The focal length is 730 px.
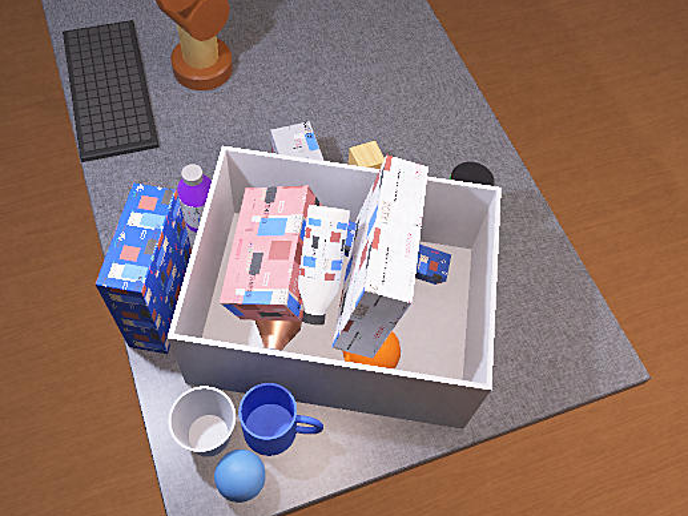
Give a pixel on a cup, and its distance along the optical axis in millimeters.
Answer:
[202, 420], 1012 millimeters

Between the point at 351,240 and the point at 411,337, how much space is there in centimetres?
17.3

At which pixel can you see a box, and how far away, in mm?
[268, 254], 974 mm

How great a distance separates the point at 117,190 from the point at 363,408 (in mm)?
542

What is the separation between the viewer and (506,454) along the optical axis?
1950 mm

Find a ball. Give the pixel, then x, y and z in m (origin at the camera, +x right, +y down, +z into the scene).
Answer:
(240, 475), at (-0.131, 0.275, 0.919)

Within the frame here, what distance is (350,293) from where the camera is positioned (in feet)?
3.089

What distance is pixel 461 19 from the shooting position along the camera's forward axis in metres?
2.733

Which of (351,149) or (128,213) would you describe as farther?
(351,149)

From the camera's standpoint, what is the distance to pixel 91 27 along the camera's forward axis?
52.97 inches

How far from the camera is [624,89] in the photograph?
2.605 metres

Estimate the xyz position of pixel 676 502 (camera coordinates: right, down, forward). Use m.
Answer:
(0.865, 0.636, 1.916)

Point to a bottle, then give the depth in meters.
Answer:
[321,259], 0.932 meters

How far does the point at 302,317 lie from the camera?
0.965 metres

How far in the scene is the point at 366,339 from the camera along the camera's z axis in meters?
0.941

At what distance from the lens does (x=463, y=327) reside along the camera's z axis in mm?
1104

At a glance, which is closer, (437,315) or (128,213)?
(128,213)

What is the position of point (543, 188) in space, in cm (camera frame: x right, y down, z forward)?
(64.8, -22.7, 237.8)

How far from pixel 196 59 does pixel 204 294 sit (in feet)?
1.509

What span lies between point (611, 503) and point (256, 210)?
4.585 feet
